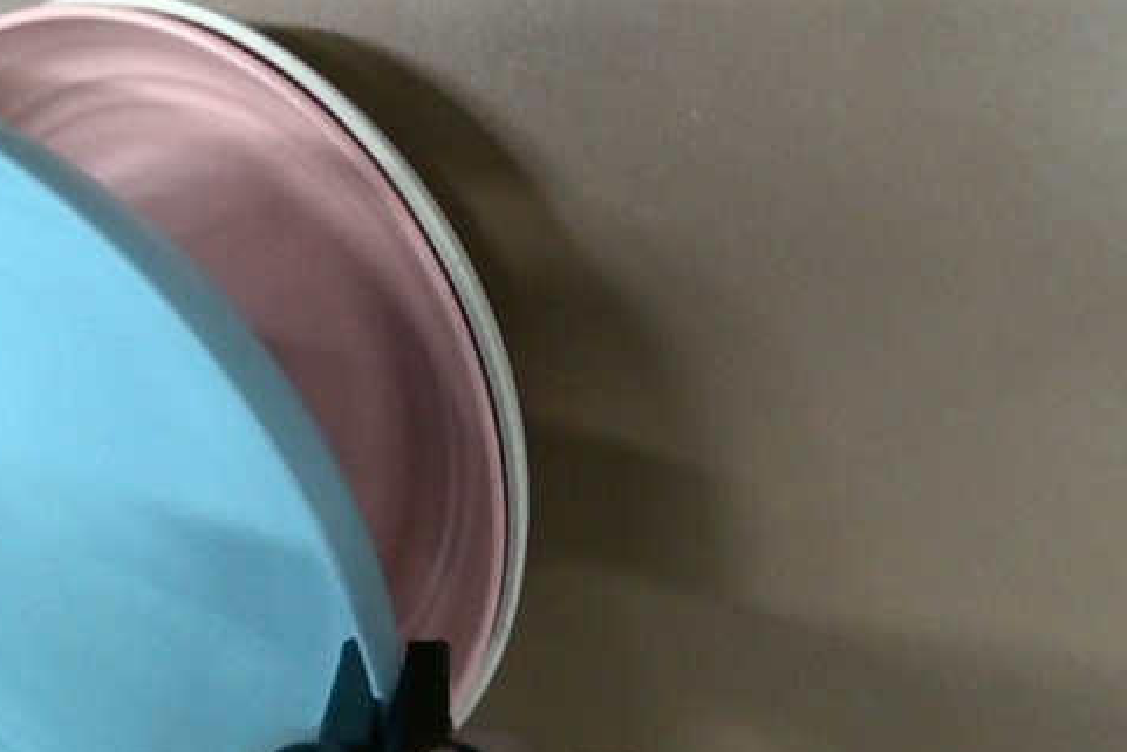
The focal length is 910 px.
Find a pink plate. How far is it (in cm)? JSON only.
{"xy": [214, 146], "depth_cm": 19.7}
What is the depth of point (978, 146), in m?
0.148
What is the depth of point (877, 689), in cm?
18.0
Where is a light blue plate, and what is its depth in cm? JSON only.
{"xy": [33, 514], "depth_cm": 20.2}
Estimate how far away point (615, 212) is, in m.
0.181
